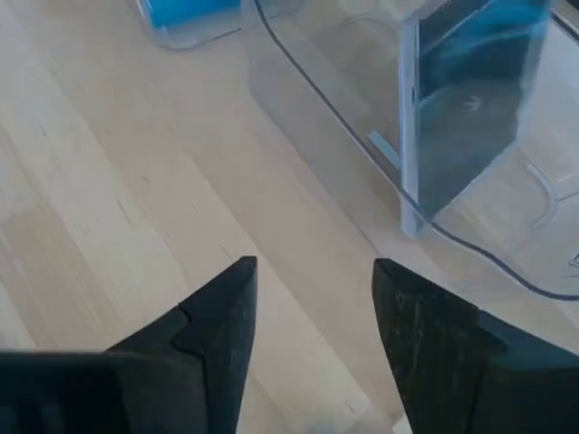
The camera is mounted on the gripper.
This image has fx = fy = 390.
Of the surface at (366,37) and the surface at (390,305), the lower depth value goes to the surface at (390,305).
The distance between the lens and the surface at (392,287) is 9 cm.
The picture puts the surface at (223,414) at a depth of 7 cm.
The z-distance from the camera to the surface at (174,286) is 24 cm.
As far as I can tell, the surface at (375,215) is 27 cm from the camera.
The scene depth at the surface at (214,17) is 33 cm.
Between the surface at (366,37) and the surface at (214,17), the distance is 13 cm.
